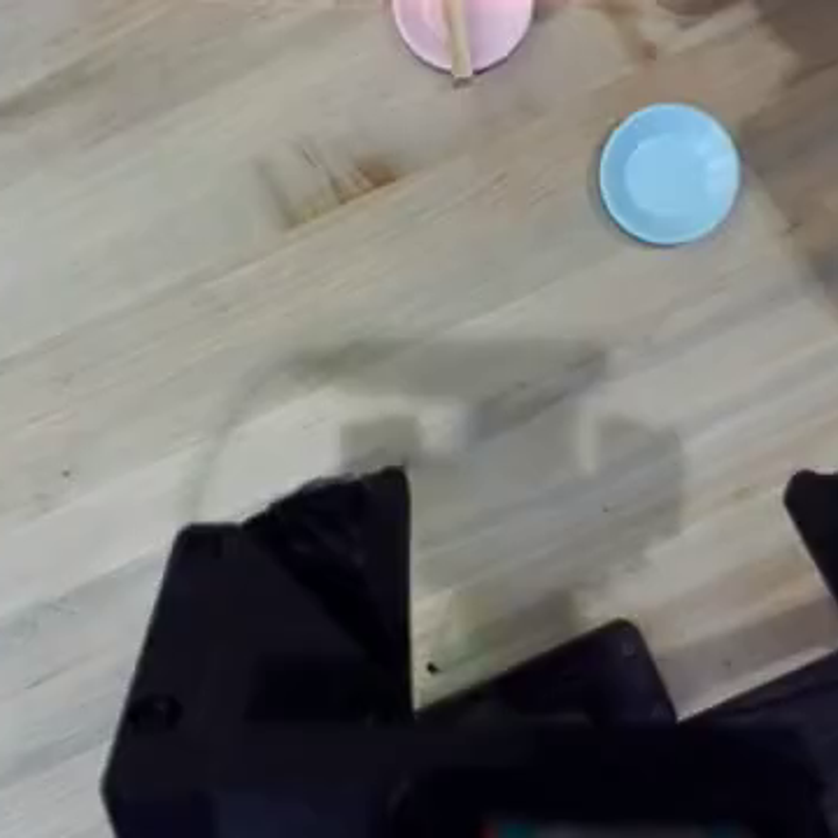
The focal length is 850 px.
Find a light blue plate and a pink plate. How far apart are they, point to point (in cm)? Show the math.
Light blue plate: at (671, 159), depth: about 48.7 cm
Pink plate: at (427, 33), depth: about 48.3 cm
Gap across the image: about 15.7 cm
Depth gap = 48.7 - 48.3 = 0.4 cm
Total distance = sqrt(gap across the image^2 + depth gap^2) = sqrt(15.7^2 + 0.4^2) = 15.7 cm
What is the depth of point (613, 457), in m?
0.498
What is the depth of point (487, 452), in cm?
49.8
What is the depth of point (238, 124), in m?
0.490
